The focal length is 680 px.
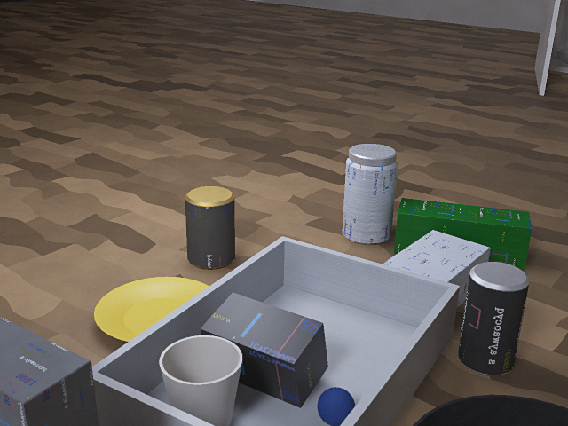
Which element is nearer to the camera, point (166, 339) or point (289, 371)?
point (289, 371)

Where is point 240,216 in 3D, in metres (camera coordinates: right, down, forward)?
(-0.077, 0.006, 1.224)

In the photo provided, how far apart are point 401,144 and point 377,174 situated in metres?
0.588

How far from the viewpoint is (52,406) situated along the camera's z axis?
0.481 meters

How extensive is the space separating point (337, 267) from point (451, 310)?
0.544 feet

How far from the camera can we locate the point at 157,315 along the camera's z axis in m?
0.908

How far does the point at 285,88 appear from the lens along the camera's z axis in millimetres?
2139

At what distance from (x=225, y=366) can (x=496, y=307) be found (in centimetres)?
30.9

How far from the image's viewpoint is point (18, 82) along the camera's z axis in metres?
2.146

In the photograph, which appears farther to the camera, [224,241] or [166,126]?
[166,126]

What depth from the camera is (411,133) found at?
5.625ft

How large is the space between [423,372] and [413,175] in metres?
0.703

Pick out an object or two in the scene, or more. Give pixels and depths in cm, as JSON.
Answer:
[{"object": "box", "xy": [272, 347], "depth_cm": 72.5}, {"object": "can", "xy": [210, 227], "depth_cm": 100.5}, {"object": "jar", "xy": [369, 193], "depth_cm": 108.3}, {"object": "cup", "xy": [202, 367], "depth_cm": 73.5}]

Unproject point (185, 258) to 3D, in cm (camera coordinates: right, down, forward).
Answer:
(-15.5, 7.1, 106.8)

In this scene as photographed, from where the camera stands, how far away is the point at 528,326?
90.9cm

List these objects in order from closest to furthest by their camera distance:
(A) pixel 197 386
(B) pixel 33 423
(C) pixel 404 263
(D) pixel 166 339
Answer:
(B) pixel 33 423, (A) pixel 197 386, (D) pixel 166 339, (C) pixel 404 263

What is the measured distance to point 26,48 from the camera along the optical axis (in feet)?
8.773

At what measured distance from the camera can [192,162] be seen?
148.1 centimetres
